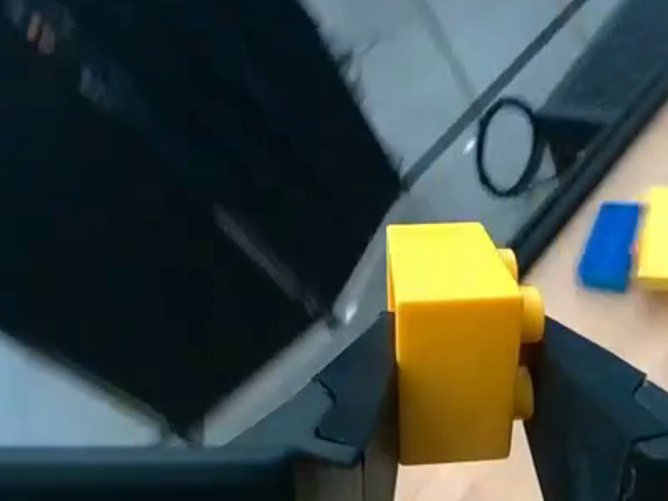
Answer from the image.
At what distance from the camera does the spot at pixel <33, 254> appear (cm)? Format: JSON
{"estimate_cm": 122}

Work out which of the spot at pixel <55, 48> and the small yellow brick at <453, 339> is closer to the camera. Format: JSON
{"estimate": "small yellow brick at <453, 339>"}

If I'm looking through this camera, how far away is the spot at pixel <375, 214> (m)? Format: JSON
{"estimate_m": 1.72}

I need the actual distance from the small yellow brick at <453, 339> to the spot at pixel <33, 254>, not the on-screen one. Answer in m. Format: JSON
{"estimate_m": 1.31}

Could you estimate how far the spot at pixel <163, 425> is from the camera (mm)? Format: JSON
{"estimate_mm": 1565}

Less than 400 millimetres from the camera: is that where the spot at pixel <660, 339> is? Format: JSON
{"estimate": true}

